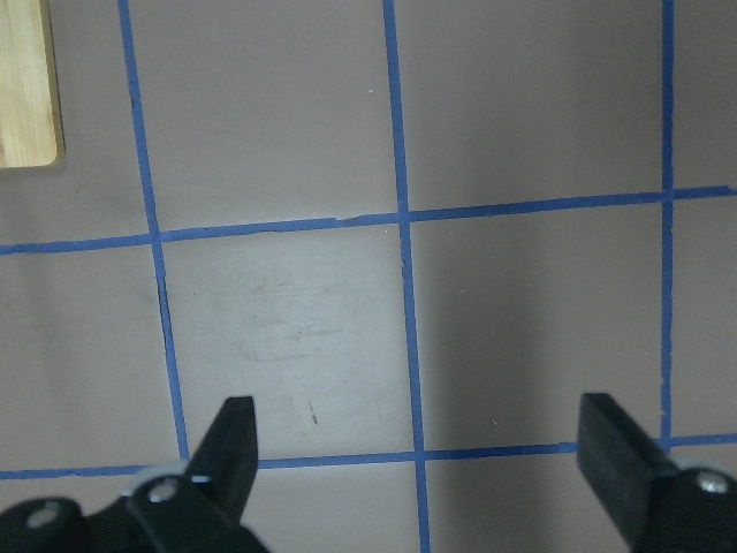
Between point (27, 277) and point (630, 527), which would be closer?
point (630, 527)

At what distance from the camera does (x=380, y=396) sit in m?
0.524

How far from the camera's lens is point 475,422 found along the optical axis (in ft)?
1.720

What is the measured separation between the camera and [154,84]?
1.600ft

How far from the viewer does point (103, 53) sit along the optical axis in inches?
19.11

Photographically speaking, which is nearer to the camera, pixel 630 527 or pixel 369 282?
pixel 630 527

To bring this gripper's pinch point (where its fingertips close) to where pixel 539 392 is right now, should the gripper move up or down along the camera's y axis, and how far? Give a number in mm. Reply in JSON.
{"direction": "down", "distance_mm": 74}

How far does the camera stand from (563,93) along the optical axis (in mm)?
473

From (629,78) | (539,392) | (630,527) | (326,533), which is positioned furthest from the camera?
(326,533)

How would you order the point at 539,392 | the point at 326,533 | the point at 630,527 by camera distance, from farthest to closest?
the point at 326,533 > the point at 539,392 > the point at 630,527

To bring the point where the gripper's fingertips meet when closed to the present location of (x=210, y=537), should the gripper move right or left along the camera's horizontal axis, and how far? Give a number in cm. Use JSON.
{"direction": "left", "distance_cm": 3.6}

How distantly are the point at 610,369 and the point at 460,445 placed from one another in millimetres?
161

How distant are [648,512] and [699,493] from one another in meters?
0.019

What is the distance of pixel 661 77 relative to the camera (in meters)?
0.468

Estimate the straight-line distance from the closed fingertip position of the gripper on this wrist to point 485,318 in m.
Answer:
0.360

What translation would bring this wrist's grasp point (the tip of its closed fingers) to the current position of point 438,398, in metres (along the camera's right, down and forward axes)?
(0.047, 0.081, 0.363)

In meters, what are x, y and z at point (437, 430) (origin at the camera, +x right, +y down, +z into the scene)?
(0.058, 0.152, 0.527)

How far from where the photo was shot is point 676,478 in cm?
10.4

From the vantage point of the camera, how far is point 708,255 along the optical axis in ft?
1.605

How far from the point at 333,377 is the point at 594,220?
0.933 feet

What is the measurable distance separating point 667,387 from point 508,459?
0.165m

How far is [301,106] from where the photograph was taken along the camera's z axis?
0.485 meters

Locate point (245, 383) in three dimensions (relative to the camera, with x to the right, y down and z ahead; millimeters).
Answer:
(-129, 106, 528)

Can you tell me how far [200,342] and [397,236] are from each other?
0.217 metres

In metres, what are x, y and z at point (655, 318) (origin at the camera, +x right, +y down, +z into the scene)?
(0.258, 0.041, 0.500)

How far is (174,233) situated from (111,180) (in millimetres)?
76
